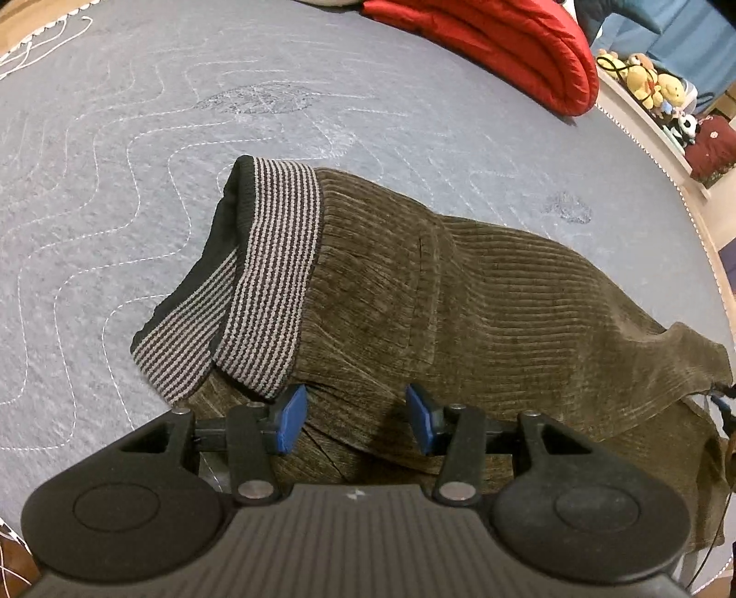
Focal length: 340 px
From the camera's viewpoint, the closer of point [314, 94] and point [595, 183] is point [314, 94].
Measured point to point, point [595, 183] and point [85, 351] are 74.8 cm apart.
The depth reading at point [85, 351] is 16.0 cm.
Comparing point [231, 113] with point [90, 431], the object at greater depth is point [231, 113].
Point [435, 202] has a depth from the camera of 31.0 cm.
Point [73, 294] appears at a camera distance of 17.1 cm.
